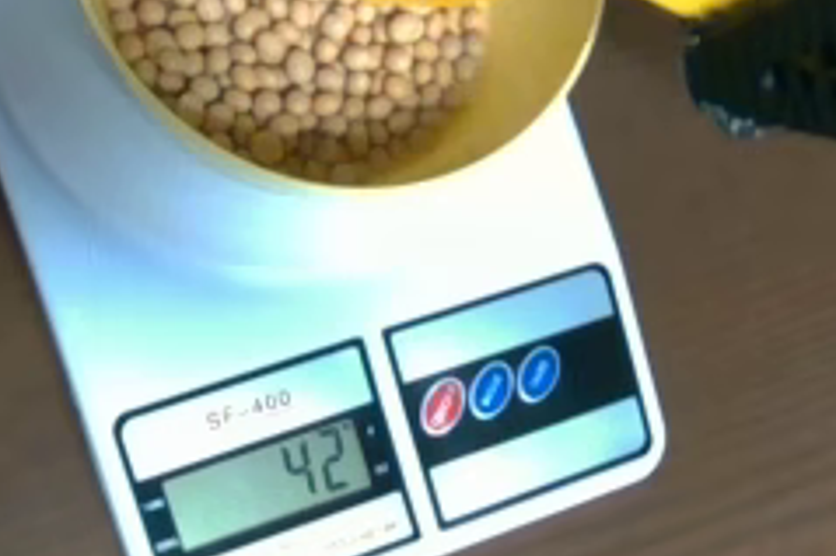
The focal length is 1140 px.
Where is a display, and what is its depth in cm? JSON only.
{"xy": [288, 477], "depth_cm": 29.1}
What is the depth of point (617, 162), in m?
0.339
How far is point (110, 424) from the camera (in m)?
0.278
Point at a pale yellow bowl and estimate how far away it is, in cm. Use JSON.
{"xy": [543, 75], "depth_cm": 25.5}
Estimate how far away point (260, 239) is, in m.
0.252
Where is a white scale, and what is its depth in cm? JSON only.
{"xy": [358, 365], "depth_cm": 29.4}
